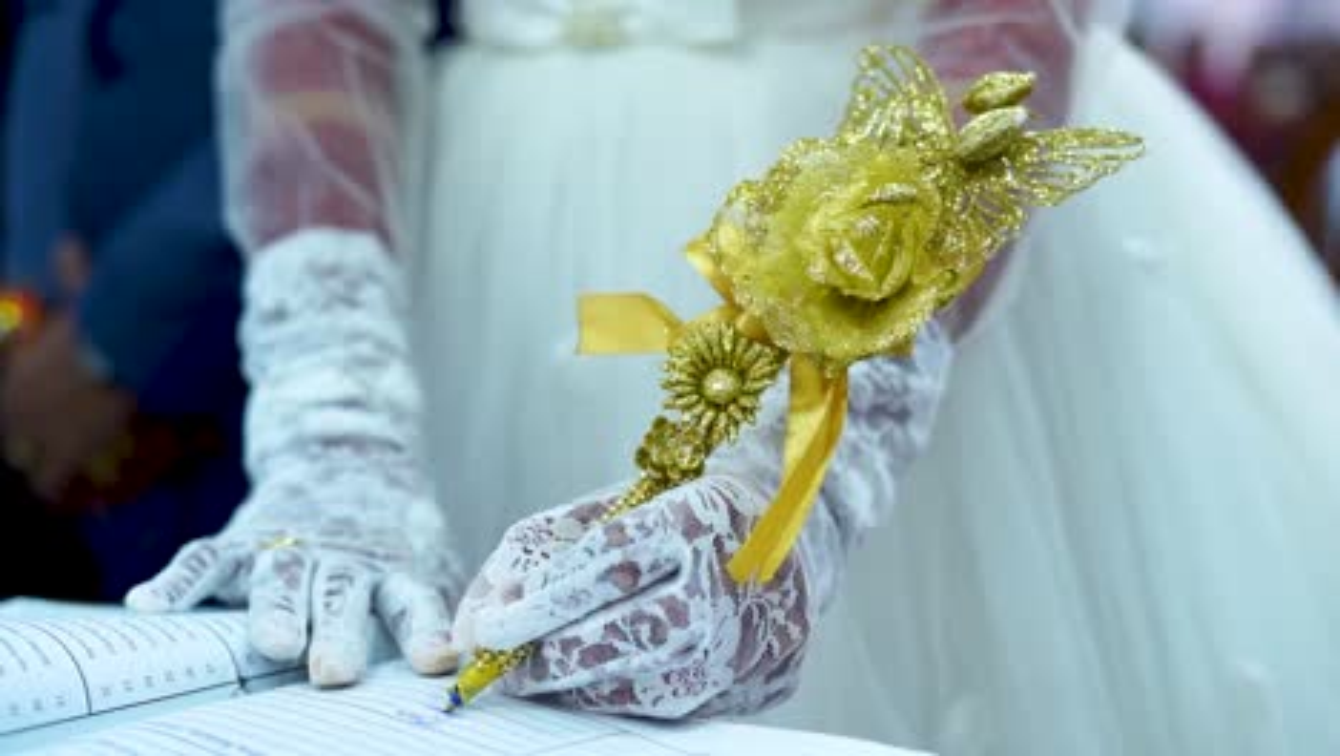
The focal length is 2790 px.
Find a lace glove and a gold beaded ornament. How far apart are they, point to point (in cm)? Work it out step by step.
Lace glove: pixel (680, 554), depth ≈ 82.2 cm
Gold beaded ornament: pixel (834, 276), depth ≈ 81.7 cm
Gap in the image plane ≈ 9.3 cm
Depth gap = 82.2 − 81.7 = 0.5 cm
Straight-line distance = √(gap in the image plane² + depth gap²) = √(9.3² + 0.5²) = 9.3 cm
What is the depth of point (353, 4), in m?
1.19
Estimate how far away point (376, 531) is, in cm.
99.7
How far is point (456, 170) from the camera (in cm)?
118.0
